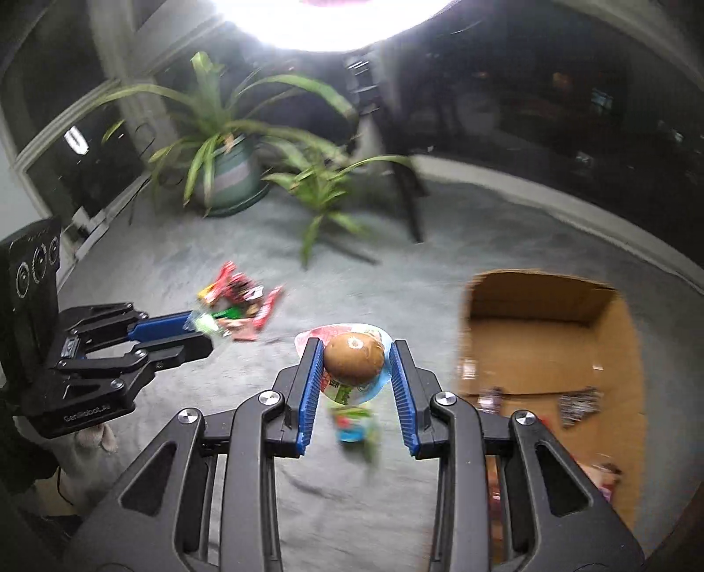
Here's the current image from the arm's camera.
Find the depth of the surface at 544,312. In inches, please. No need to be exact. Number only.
8
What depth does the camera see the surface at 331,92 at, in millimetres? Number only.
230
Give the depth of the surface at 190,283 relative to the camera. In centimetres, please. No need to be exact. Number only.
33
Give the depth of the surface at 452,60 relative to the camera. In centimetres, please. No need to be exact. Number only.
26
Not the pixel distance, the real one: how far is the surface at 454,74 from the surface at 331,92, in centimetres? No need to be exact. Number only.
19
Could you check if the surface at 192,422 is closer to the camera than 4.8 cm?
no
